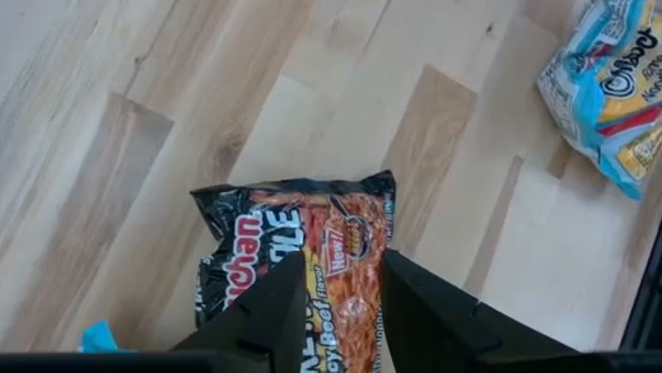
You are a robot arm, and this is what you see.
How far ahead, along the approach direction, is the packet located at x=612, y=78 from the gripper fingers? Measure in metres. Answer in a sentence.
In the pointing direction, the distance still to close between the jaws and the packet located at x=612, y=78 is 0.183 m.
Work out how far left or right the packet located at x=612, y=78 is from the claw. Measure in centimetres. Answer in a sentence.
Compared with the fingertips, the packet located at x=612, y=78 sits off to the side by 19.2 cm right.
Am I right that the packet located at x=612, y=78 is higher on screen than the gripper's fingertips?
Yes.
